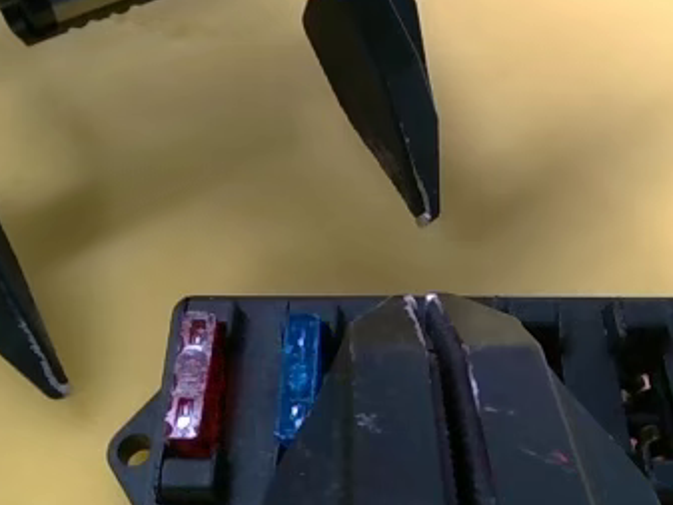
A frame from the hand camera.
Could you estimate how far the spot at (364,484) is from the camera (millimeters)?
about 61 millimeters
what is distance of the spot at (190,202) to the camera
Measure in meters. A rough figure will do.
about 0.16 meters
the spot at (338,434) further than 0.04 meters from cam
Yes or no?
yes
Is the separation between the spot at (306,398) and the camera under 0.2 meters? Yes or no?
yes
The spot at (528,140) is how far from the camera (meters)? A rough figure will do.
about 0.17 meters
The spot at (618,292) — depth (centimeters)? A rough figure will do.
about 15 centimeters
